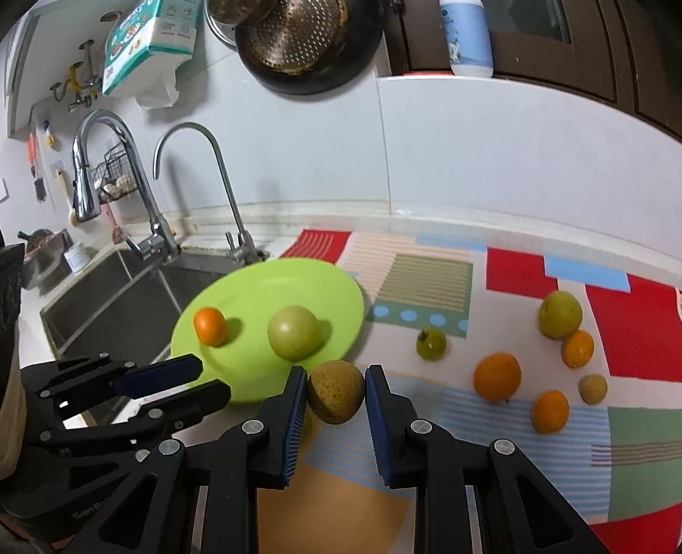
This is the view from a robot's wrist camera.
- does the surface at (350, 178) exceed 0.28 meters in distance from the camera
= yes
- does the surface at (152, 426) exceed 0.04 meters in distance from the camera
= yes
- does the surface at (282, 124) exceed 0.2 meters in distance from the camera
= yes
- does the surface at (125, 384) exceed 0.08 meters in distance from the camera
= yes
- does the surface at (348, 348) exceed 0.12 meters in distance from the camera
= yes
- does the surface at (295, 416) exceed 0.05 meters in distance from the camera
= yes
